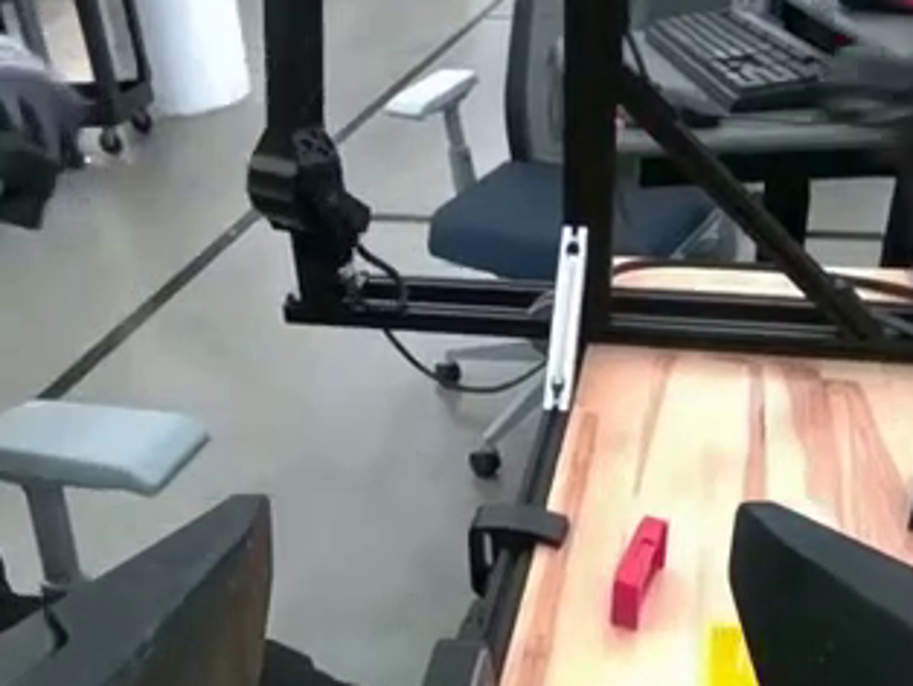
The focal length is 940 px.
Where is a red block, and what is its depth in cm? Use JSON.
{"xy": [644, 556], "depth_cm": 54.9}
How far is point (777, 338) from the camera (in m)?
0.791
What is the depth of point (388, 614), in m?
1.796
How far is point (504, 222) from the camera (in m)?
1.885
